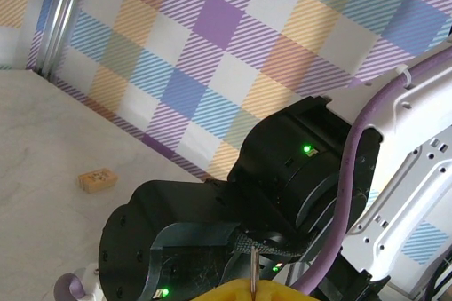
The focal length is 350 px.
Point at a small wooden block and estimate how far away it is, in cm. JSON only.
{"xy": [92, 181], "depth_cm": 53.1}
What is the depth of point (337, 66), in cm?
70.9
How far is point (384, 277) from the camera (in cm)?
43.8
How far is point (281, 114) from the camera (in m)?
0.246
